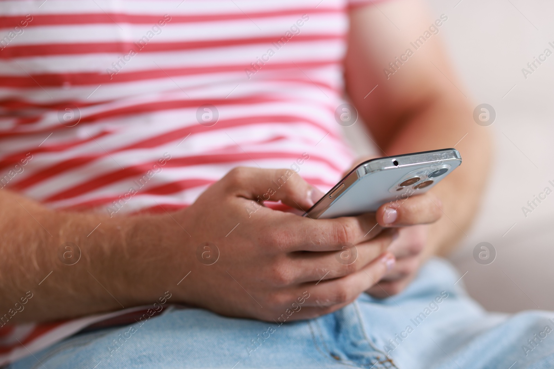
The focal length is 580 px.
### Tell me how far into the scene the smartphone located at (385, 182) sits, measured from the camera. A rough figure will do.
396 mm

